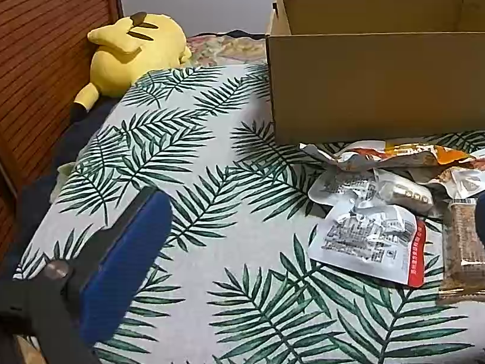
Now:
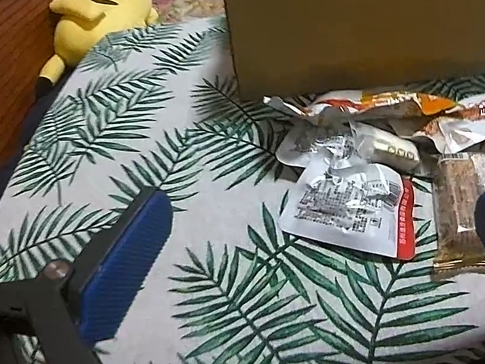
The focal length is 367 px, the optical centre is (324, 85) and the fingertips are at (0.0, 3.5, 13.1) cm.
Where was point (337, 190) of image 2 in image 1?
[359, 226]
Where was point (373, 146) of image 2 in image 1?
[393, 190]
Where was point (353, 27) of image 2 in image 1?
[381, 85]
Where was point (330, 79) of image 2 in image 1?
[358, 129]
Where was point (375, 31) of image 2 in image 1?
[400, 88]
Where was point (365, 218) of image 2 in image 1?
[383, 250]
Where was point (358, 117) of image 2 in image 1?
[381, 165]
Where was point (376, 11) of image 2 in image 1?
[402, 71]
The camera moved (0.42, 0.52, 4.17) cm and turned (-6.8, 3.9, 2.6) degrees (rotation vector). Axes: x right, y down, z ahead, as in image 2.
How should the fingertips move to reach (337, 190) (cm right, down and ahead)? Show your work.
Match in image 1: (359, 226)
Lens distortion: too large to triangulate
Depth ≈ 22.5 cm
Right of the camera ≈ 0.8 cm
Down from the camera ≈ 6.6 cm
Offset = (right, down, depth) − fingertips = (0.8, 6.6, 22.5) − (0.0, 3.5, 13.1) = (0.8, 3.1, 9.4) cm
Between the fingers? no
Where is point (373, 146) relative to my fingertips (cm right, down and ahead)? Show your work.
Match in image 1: (393, 190)
Lens distortion: small
Corrected for the turn = (393, 190) rotated by (6.8, -3.9, -2.6) degrees = (370, 141)
Shift in y = 141 − 146 = -5 px, too small to triangulate
Depth ≈ 25.3 cm
Right of the camera = (x − centre x) × depth / focal length = (373 − 324) × 25.3 / 367 = 3.4 cm
Down from the camera = (y − centre y) × depth / focal length = (146 − 85) × 25.3 / 367 = 4.2 cm
Offset = (right, down, depth) − fingertips = (3.4, 4.2, 25.3) − (0.0, 3.5, 13.1) = (3.4, 0.7, 12.2) cm
Between the fingers? no
